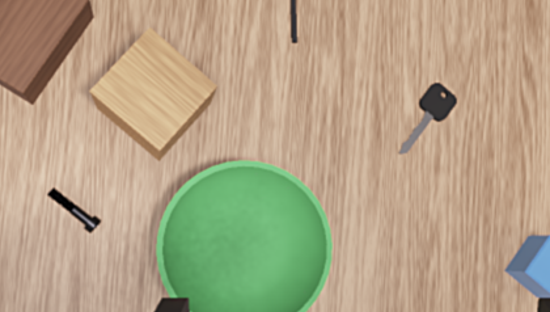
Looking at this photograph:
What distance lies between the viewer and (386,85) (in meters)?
0.43

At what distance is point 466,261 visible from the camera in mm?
422

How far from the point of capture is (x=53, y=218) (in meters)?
0.39

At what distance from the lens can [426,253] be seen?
16.46 inches

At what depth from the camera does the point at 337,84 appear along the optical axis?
1.385 feet

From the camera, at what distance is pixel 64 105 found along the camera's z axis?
395 mm

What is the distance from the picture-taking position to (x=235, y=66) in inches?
16.28

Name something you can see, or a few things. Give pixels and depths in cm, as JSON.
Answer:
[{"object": "bolt", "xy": [75, 210], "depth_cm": 38.1}, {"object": "key", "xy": [431, 110], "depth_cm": 42.6}, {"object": "block", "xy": [153, 93], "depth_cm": 36.0}, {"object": "cube", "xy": [544, 266], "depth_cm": 40.1}, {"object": "bowl", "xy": [245, 248], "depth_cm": 39.7}]

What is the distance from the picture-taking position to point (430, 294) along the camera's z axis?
1.362ft
